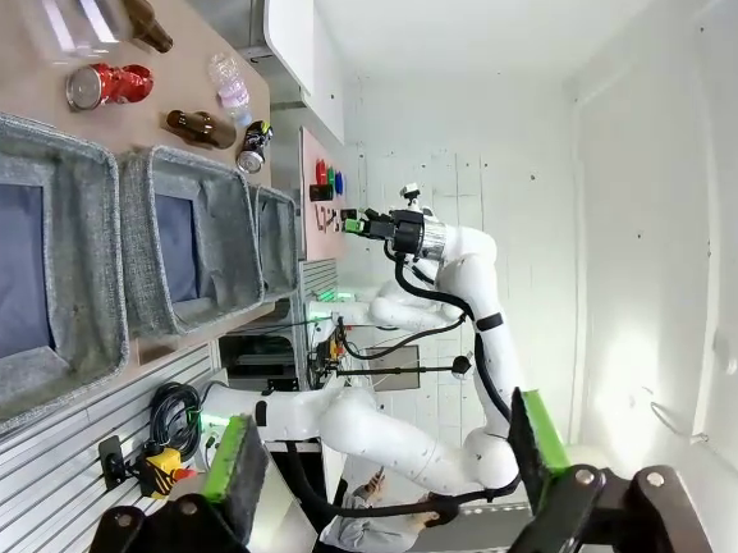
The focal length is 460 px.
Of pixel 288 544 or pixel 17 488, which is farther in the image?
pixel 288 544

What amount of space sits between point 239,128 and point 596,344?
2.943 m

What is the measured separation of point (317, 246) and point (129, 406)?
1.546 m

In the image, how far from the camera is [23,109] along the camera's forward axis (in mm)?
342

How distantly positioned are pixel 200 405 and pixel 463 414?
8.964 feet

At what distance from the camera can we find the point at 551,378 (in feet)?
10.780

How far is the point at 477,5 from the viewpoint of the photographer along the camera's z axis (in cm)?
217.4

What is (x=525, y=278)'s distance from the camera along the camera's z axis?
3.232 meters

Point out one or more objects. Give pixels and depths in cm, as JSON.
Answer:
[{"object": "red can", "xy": [106, 85], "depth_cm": 41.5}, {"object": "dark can", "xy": [256, 147], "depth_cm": 95.5}]

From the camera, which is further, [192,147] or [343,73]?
[343,73]

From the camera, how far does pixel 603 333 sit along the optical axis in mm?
2940

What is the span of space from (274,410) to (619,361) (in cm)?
255.3

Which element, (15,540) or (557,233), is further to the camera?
(557,233)

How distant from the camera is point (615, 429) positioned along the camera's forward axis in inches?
107.06

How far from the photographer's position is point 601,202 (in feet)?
9.340

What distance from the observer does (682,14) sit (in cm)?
166.0

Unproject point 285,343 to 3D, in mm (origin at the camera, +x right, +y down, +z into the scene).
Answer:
(-415, 334, 2277)

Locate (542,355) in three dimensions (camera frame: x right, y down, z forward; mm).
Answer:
(1303, 582, 3275)
